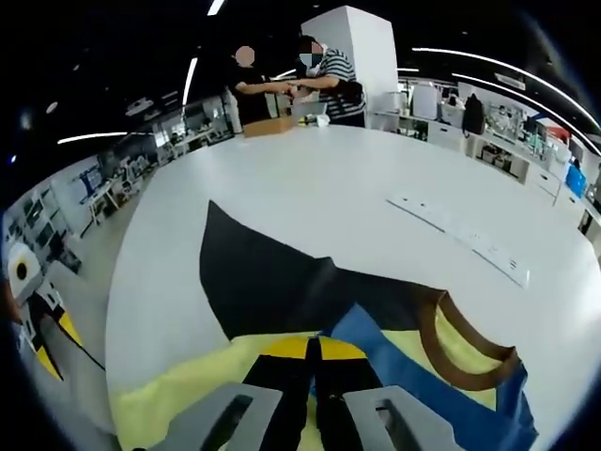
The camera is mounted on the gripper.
Input: How far is it from point (276, 276) over to point (261, 209), in meters?
Output: 0.172 m
Input: does point (261, 209) sit further than 0.9 m away from the lens
(yes/no)
Output: no
Input: How far does point (423, 94) sit from point (460, 205), in meters?
Output: 2.044 m
Input: What's the straight distance from point (173, 120) over to point (218, 224), in meters?
Output: 5.972 m
Input: Tell me the distance from the viewpoint to point (173, 120). (in meters)
Output: 3.779 m
